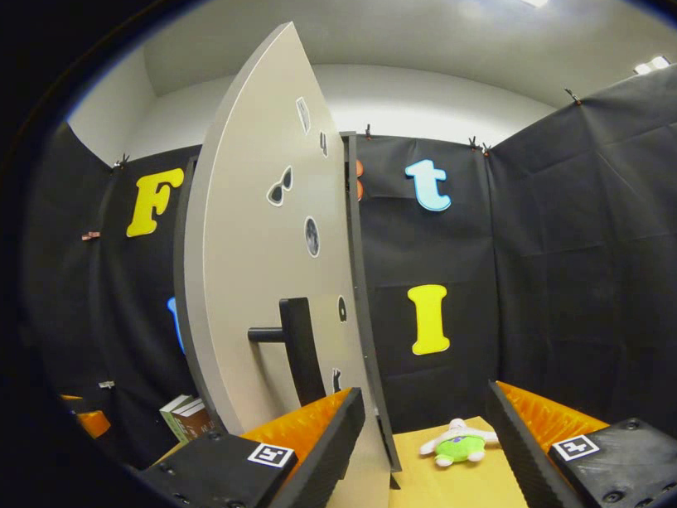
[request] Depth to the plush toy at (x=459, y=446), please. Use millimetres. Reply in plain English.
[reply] Measured from the camera, the plush toy at (x=459, y=446) is 501 millimetres away.
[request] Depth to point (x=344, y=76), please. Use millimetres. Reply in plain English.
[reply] Measured from the camera, point (x=344, y=76) is 1211 millimetres away.
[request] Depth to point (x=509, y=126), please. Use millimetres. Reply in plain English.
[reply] Measured from the camera, point (x=509, y=126) is 1392 millimetres away.
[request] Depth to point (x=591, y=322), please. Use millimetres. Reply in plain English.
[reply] Measured from the camera, point (x=591, y=322) is 558 millimetres away.
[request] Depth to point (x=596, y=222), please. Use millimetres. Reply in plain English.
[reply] Measured from the camera, point (x=596, y=222) is 552 millimetres away.
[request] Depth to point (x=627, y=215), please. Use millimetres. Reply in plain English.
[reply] Measured from the camera, point (x=627, y=215) is 423 millimetres away.
